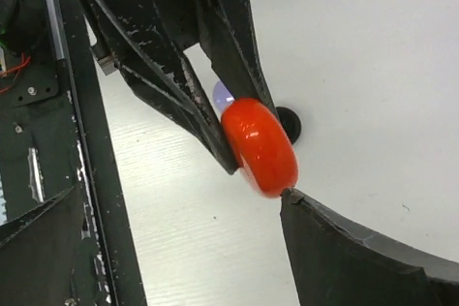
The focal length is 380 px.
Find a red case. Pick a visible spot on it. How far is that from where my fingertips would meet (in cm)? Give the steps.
Where the fingertips would meet: at (181, 196), depth ≈ 14.9 cm
Red case: at (260, 148), depth ≈ 16.1 cm
Ahead = object depth − fingertip depth = 16.1 − 14.9 = 1.2 cm
Right of the fingertips ≈ 3.3 cm
Down from the fingertips ≈ -1.9 cm
Total distance = √(ahead² + right² + down²) = √(1.2² + 3.3² + (-1.9)²) = 4.0 cm
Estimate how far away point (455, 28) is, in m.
0.428
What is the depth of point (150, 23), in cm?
15.2
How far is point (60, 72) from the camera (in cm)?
49.6
